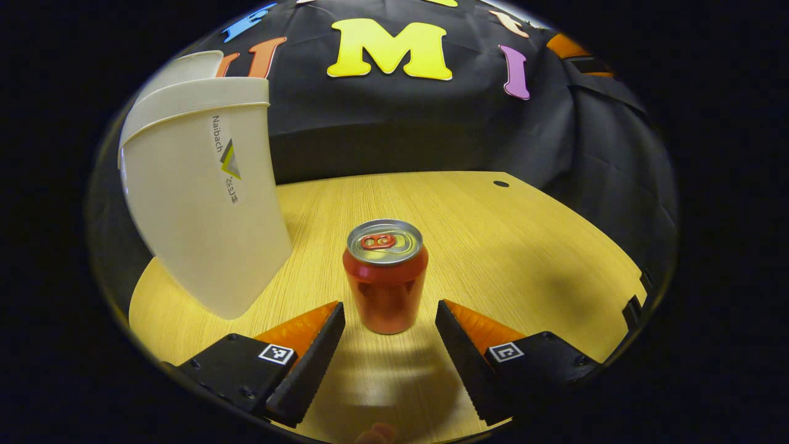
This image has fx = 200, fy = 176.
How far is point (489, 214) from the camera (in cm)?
36.4
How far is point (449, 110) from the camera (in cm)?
45.6
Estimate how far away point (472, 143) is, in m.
0.549
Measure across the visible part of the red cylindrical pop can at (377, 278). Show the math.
True span ≈ 5.5 cm
Edge pixels: (350, 286), (427, 264)
Apparent span = √((427 − 350)² + (286 − 264)²) = 80 px
